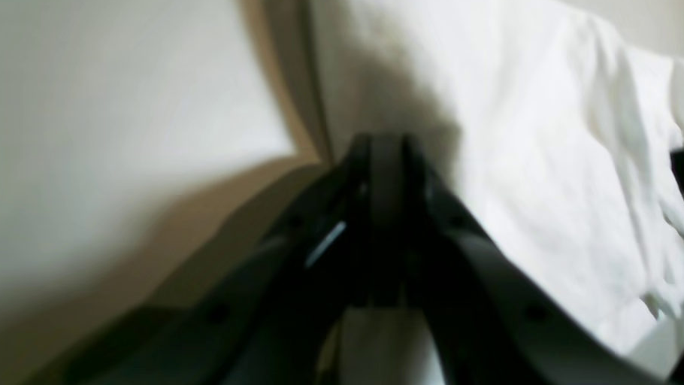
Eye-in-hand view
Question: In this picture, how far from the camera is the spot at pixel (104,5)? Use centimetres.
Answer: 10.0 centimeters.

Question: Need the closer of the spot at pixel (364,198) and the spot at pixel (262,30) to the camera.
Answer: The spot at pixel (364,198).

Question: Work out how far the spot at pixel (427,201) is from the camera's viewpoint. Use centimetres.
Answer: 9.1 centimeters.

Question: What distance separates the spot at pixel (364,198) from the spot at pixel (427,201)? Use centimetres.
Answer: 1.6 centimeters.

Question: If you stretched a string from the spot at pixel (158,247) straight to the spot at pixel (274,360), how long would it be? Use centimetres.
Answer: 4.9 centimeters.

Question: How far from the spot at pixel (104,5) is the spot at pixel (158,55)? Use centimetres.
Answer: 1.5 centimeters.

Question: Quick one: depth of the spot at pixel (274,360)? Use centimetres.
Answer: 7.1 centimeters.

